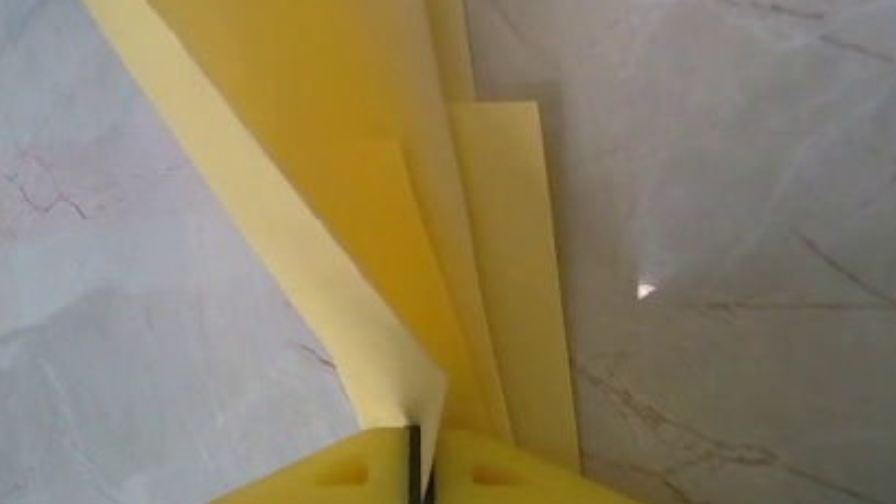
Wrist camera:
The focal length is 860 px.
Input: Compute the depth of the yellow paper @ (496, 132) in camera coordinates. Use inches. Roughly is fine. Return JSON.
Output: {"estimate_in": 3}
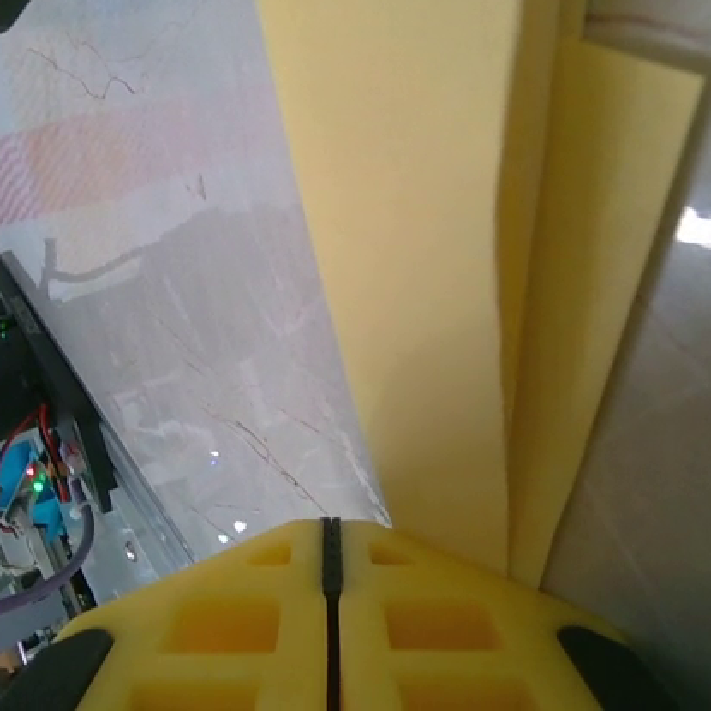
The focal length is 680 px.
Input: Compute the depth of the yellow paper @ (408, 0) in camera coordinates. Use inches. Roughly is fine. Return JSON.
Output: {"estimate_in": 2}
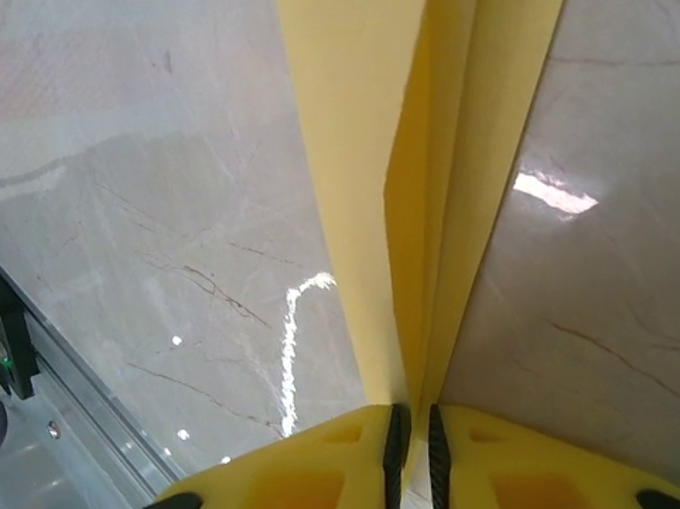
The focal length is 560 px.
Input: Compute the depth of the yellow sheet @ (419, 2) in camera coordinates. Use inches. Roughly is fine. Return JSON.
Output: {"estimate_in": 3}
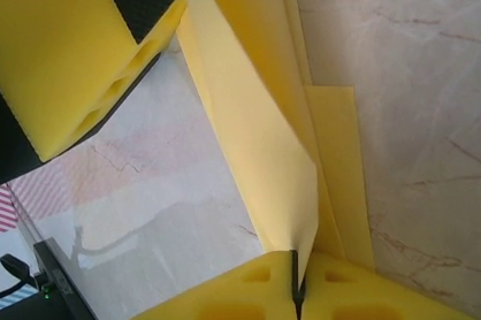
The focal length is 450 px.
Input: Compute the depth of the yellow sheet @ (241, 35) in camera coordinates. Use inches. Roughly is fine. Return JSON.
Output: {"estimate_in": 3}
